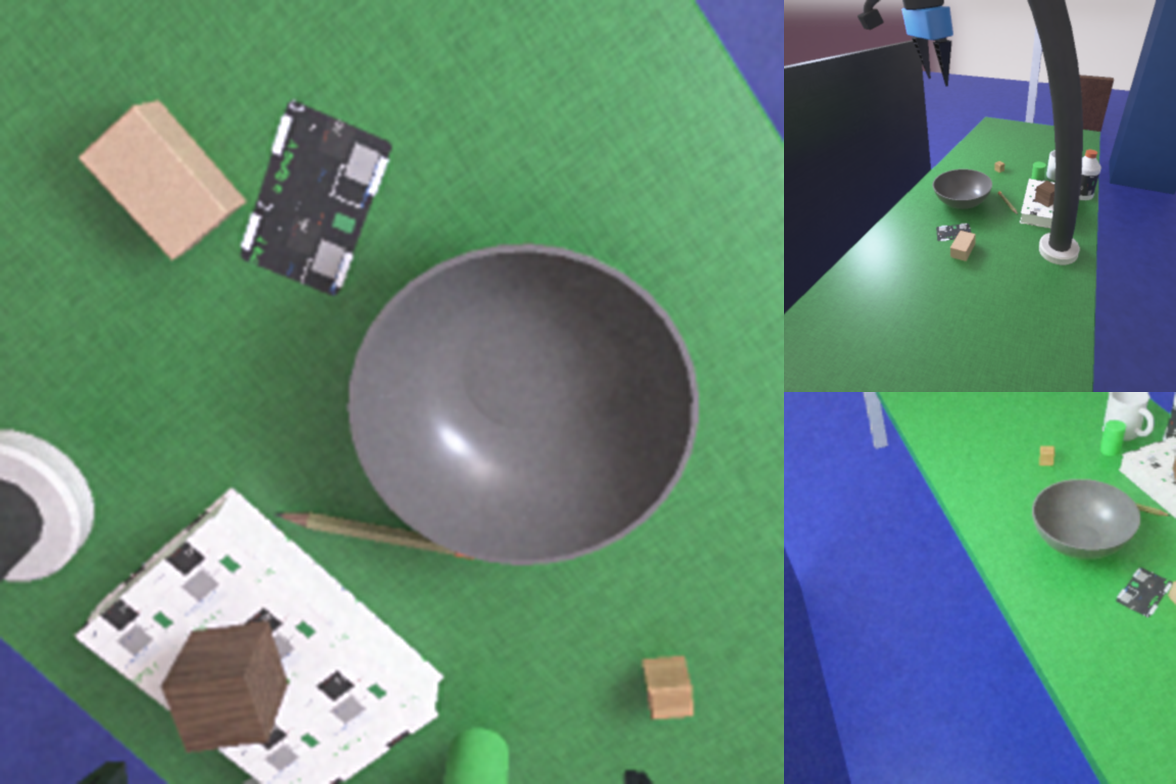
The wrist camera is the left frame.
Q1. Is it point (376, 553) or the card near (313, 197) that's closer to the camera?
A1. The card near (313, 197) is nearer the lens.

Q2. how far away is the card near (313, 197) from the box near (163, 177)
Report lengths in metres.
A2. Looks like 0.071 m.

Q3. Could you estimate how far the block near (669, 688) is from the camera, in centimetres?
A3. 50.4 cm.

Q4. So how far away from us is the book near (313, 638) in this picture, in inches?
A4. Roughly 20.4 in.

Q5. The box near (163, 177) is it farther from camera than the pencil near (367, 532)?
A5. Nope.

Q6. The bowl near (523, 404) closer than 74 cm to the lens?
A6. Yep.

